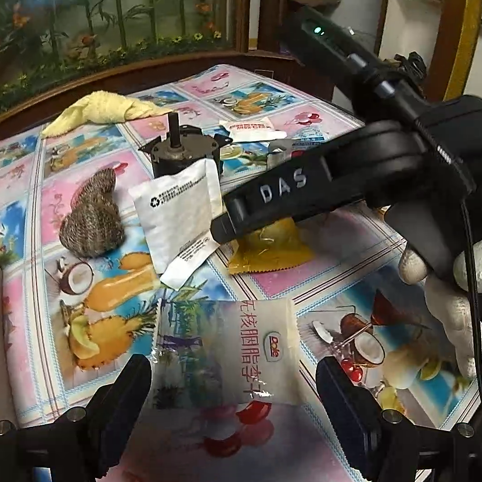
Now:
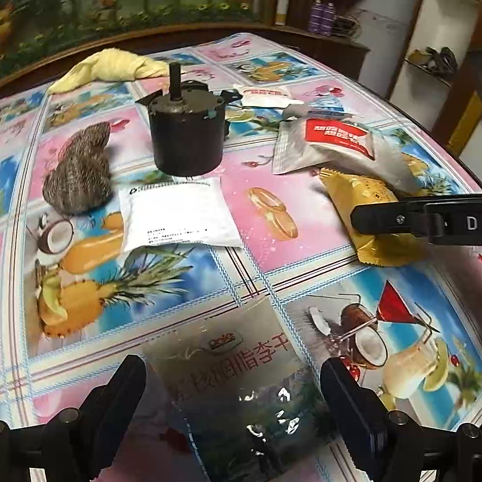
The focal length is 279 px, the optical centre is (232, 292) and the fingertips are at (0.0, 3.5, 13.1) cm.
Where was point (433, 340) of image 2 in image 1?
[424, 336]
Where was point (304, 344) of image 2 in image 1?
[312, 352]
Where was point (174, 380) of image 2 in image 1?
[204, 393]
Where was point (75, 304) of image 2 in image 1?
[105, 339]
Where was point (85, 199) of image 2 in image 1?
[103, 243]
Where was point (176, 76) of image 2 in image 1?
[175, 125]
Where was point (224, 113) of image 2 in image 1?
[219, 155]
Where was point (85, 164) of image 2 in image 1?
[101, 211]
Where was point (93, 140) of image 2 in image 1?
[103, 187]
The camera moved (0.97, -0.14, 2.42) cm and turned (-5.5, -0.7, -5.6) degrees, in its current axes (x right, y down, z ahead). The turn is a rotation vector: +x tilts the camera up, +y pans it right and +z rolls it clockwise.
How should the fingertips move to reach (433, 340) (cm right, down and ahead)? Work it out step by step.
Match in image 1: (424, 336)
Lens distortion: too large to triangulate
Depth by eye ≈ 14.7 cm
Right of the camera ≈ 13.3 cm
Down from the camera ≈ 3.2 cm
From the fingertips = (right, down, depth) - fingertips = (13.3, 3.2, 14.7) - (0.0, 3.5, 13.1) = (13.3, -0.3, 1.6) cm
Would the fingertips close on that exact spot? no
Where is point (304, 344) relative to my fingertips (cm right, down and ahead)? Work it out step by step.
Match in image 1: (312, 352)
Lens distortion: too large to triangulate
Depth by eye ≈ 14.3 cm
Right of the camera = (x - centre x) * depth / focal length = (304 - 232) * 14.3 / 279 = 3.7 cm
Down from the camera = (y - centre y) * depth / focal length = (344 - 292) * 14.3 / 279 = 2.7 cm
From the fingertips = (right, down, depth) - fingertips = (3.7, 2.7, 14.3) - (0.0, 3.5, 13.1) = (3.7, -0.8, 1.2) cm
Would the fingertips close on that exact spot? maybe
